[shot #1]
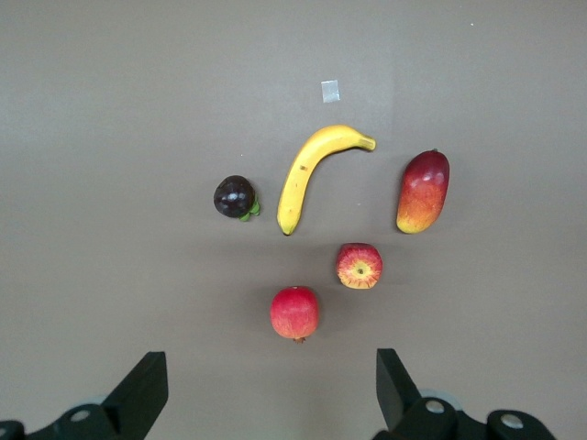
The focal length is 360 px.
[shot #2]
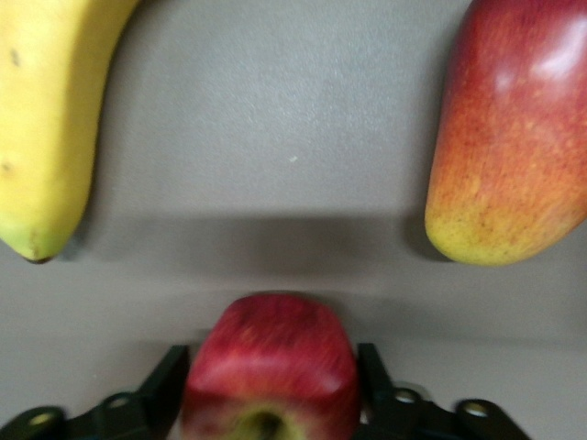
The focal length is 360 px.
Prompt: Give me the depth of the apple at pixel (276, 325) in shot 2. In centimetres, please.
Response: 13.0 centimeters.

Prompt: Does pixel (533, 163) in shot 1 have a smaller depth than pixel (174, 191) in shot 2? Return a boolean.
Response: False

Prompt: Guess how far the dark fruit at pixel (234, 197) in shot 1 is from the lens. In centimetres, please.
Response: 50.4 centimeters.

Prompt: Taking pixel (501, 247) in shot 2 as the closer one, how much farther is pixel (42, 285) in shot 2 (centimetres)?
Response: 5.0 centimeters.

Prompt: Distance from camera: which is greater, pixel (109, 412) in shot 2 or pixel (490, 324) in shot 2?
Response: Pixel (490, 324) in shot 2.

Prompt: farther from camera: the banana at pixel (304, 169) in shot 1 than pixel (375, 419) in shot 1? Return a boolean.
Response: False

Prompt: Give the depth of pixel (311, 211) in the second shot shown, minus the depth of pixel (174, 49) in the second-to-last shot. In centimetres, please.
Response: -36.1 centimeters.

